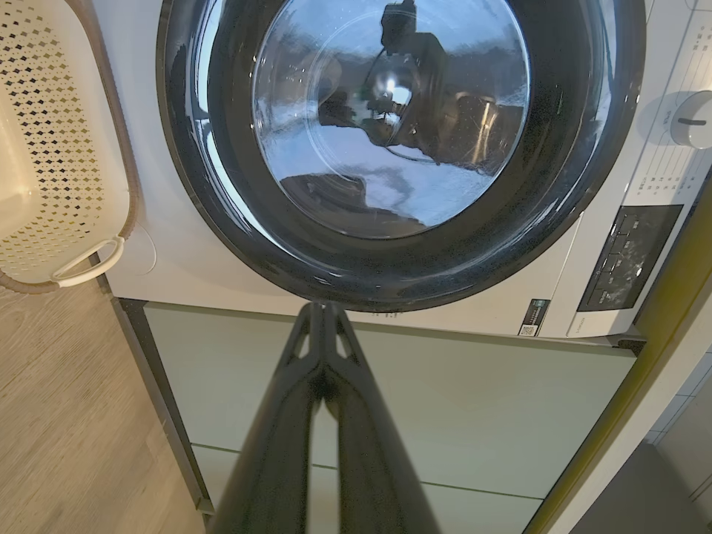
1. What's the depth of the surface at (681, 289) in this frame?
About 468 millimetres.
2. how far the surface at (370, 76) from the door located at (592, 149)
About 239 millimetres.
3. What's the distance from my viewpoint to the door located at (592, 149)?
About 370 millimetres.
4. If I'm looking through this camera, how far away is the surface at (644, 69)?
About 358 millimetres.
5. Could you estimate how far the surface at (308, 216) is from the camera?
About 461 millimetres.
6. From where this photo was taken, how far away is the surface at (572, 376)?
About 552 millimetres.
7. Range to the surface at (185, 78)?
About 372 millimetres.
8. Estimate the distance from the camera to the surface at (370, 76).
About 400 millimetres.
